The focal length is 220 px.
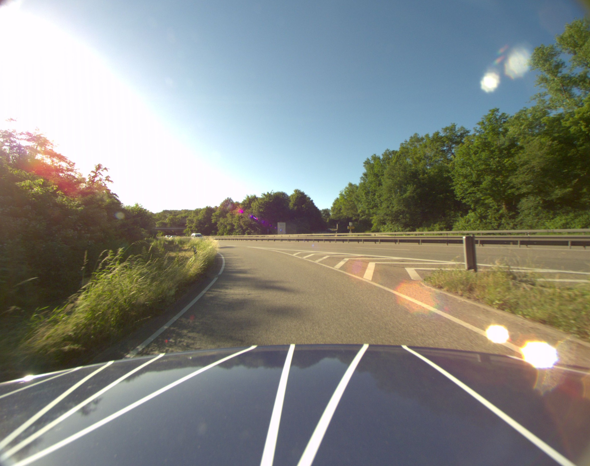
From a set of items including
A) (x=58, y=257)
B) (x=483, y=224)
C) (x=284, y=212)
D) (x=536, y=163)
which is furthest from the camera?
(x=284, y=212)

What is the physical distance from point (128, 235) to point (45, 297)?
1006cm

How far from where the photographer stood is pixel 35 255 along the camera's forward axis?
5916 millimetres

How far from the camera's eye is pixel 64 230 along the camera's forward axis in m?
7.39

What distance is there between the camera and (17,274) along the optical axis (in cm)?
481

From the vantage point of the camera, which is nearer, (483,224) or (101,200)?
(101,200)

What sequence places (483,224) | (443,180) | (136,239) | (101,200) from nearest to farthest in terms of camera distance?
(101,200), (136,239), (483,224), (443,180)

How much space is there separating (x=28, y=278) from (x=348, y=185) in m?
71.0

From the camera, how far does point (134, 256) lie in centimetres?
1174

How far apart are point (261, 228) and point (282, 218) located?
7.54m

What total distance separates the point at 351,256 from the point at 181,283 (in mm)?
9418

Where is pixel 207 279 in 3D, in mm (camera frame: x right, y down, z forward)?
(-3511, 1843, 8648)

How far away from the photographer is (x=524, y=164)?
86.9ft

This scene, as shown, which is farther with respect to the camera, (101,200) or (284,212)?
(284,212)

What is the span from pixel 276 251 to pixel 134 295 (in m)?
13.8

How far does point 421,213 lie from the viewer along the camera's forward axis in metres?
47.5

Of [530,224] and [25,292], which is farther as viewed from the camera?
[530,224]

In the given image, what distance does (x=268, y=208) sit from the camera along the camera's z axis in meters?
67.2

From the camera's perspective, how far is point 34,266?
5.76 metres

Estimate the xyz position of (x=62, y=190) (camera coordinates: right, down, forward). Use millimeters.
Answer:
(-11819, -2155, 10989)

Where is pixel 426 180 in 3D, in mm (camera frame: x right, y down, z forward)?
(26543, -10647, 44138)

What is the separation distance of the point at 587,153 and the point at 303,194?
55243 millimetres

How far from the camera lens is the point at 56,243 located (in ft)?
22.3
